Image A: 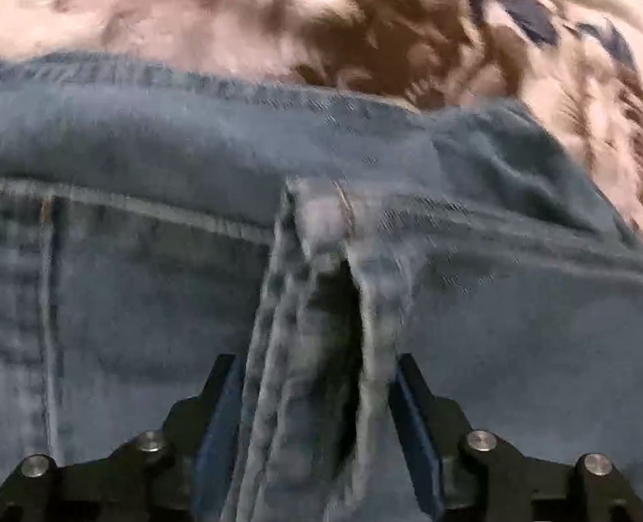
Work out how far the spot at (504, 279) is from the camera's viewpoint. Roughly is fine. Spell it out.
fourteen centimetres
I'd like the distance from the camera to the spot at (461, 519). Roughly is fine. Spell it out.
six centimetres
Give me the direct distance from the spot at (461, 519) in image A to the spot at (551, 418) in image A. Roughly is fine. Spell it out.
twelve centimetres
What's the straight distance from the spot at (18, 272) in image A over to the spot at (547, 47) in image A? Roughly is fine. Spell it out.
twenty-eight centimetres
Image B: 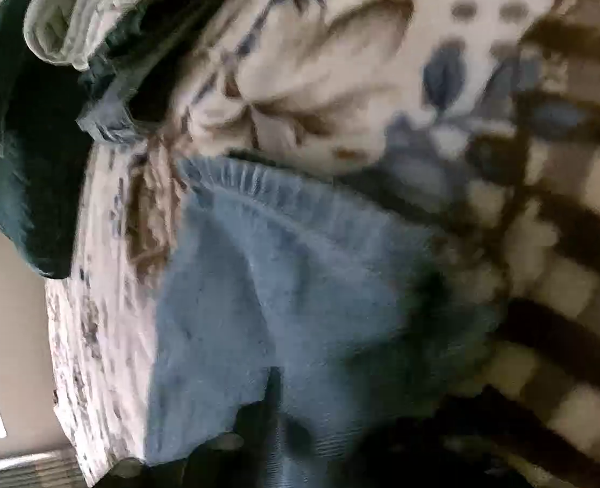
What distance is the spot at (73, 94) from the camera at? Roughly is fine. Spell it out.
thirty-eight centimetres
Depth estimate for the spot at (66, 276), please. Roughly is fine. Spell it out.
fifty-three centimetres
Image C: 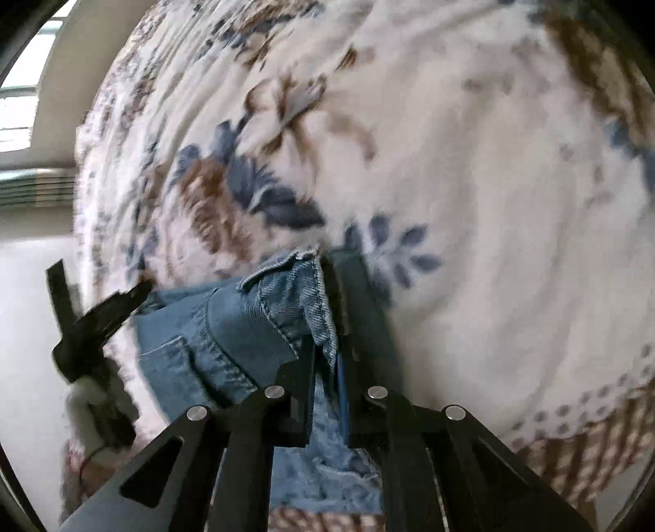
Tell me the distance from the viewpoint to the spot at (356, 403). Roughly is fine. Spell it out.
seven centimetres
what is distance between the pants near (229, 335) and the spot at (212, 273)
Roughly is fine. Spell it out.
nine centimetres
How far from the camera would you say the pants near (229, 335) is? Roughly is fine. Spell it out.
fourteen centimetres
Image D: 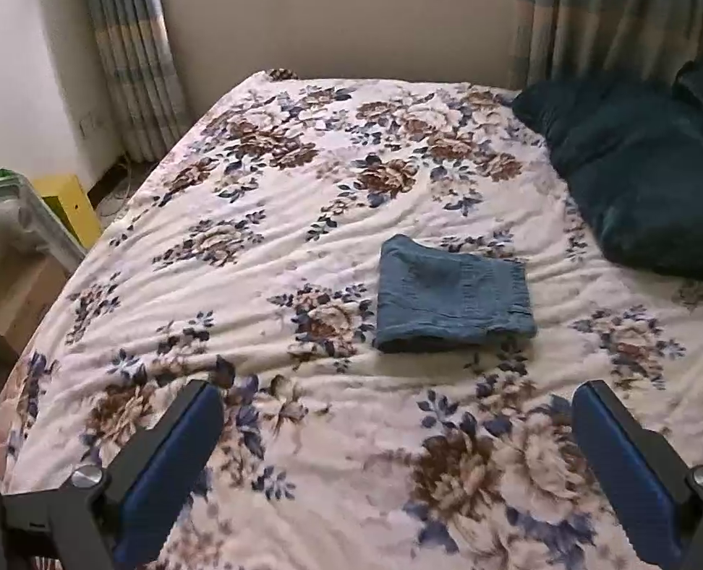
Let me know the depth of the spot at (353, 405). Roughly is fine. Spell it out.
sixty-eight centimetres
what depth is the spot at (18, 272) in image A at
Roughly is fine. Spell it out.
ten centimetres
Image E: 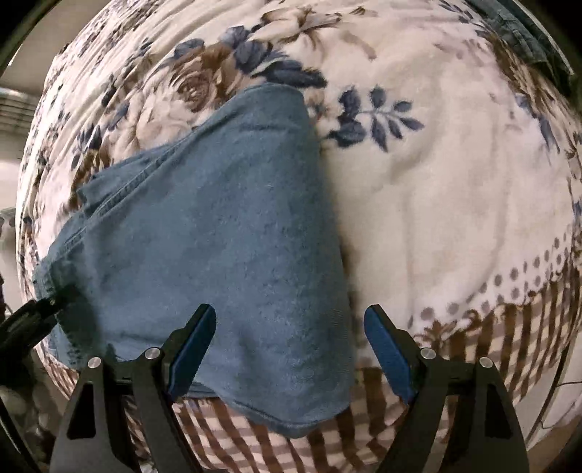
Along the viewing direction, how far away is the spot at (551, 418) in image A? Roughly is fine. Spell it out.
sixteen centimetres
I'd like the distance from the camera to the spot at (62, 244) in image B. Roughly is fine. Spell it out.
forty-nine centimetres
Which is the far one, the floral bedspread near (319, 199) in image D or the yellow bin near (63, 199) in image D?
the yellow bin
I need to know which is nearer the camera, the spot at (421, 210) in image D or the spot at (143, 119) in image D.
the spot at (421, 210) in image D
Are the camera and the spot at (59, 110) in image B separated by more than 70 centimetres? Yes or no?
no
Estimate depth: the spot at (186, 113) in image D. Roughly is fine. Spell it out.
one hundred ninety-eight centimetres
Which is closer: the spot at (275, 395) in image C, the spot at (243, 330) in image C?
the spot at (275, 395) in image C
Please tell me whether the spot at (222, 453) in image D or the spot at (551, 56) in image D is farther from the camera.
the spot at (551, 56) in image D
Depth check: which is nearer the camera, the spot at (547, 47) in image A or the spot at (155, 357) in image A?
the spot at (155, 357) in image A
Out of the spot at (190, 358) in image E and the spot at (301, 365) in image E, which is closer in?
the spot at (190, 358) in image E
